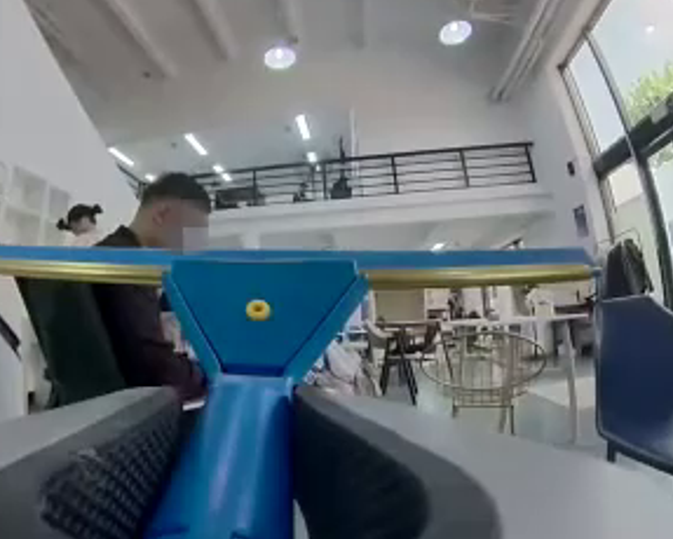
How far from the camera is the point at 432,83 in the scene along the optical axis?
20.987 ft

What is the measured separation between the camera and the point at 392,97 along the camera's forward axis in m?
6.415

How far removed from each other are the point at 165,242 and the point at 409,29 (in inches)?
258.69

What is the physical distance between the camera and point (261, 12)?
501.2cm

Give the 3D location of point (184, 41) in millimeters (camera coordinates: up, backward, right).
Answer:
(4194, -5238, -2613)

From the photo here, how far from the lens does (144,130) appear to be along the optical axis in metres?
6.106

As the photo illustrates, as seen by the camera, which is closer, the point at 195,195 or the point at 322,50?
the point at 195,195

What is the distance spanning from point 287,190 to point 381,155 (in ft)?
6.382

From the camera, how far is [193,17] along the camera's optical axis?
476.6cm

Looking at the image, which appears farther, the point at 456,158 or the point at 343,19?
the point at 456,158

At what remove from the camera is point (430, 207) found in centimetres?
642.3

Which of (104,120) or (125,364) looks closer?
(125,364)

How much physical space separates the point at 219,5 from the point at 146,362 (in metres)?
6.202

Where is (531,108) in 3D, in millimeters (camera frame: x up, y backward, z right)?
(2753, -6093, 3709)

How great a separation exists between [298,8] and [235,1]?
1.077 metres

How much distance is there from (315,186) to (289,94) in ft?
6.078

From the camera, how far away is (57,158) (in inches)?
103.56

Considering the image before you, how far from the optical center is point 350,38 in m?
5.759

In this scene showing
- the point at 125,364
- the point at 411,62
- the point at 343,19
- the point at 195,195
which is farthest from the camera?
the point at 411,62

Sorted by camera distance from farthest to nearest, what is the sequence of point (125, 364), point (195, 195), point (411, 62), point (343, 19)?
point (411, 62), point (343, 19), point (195, 195), point (125, 364)

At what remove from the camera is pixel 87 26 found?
4237mm

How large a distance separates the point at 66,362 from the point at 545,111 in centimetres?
719.5

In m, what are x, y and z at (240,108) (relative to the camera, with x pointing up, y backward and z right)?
(3.088, -6.208, -1.749)
